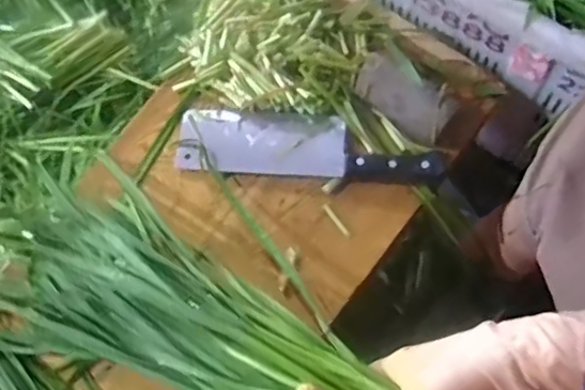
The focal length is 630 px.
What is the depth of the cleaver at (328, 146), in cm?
65.1
